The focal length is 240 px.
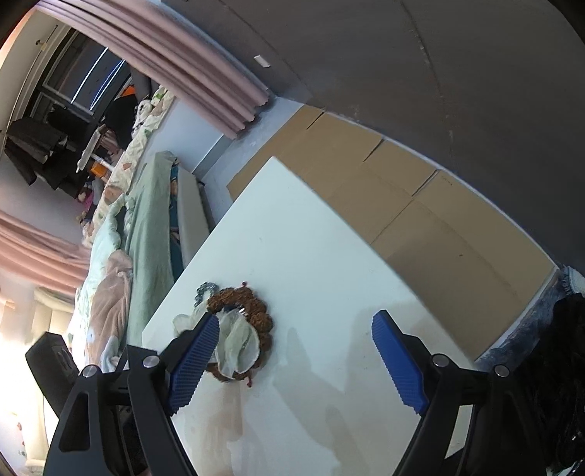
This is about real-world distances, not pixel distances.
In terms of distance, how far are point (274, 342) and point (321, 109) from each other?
119.5 centimetres

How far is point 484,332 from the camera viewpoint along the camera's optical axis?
373mm

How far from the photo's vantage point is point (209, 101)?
127.6 cm

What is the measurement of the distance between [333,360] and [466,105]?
0.494 m

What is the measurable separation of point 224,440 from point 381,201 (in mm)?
701

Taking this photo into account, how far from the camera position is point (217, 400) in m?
0.213

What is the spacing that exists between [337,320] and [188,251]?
0.775m

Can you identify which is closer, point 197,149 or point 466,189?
point 466,189

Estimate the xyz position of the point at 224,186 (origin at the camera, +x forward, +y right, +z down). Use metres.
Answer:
(1.415, -0.418, -0.322)

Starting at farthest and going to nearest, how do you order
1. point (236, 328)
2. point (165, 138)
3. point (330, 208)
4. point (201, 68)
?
point (165, 138) > point (201, 68) > point (330, 208) > point (236, 328)

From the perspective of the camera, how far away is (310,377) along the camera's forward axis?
163 millimetres

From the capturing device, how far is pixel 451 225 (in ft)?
1.714

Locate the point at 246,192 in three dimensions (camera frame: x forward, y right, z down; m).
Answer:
(0.325, -0.065, -0.064)

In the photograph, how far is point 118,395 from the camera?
0.180 feet

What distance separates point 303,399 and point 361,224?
610 mm

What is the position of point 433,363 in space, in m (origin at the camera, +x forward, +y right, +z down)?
(0.067, 0.052, 0.046)

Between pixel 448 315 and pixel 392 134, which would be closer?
pixel 448 315

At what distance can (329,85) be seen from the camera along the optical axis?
0.772 metres

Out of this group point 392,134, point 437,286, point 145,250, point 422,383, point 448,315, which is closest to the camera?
point 422,383

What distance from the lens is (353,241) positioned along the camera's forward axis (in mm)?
187

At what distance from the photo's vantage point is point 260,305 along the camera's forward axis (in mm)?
217

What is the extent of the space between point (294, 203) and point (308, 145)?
2.906 ft

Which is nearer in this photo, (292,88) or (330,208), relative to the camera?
(330,208)
